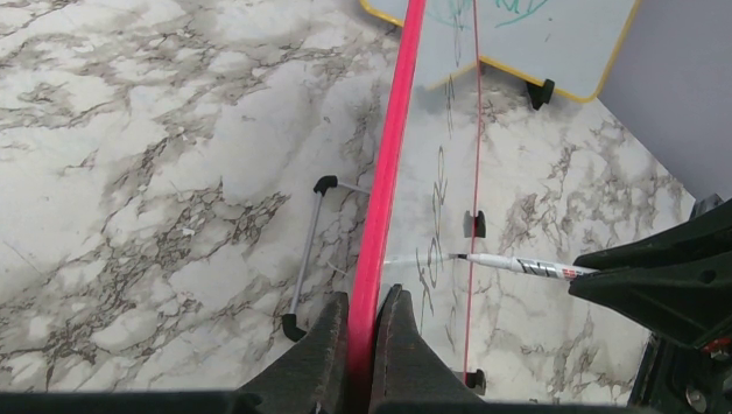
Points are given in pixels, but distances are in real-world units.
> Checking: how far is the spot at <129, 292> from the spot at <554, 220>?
45.3cm.
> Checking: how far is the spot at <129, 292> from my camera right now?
34.1cm.
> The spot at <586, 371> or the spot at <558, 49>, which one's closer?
The spot at <586, 371>.
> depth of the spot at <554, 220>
58.4cm.
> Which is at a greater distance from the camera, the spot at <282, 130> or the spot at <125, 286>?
The spot at <282, 130>.
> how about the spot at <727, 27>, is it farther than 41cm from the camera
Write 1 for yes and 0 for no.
1
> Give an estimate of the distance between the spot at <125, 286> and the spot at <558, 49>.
57.1cm.
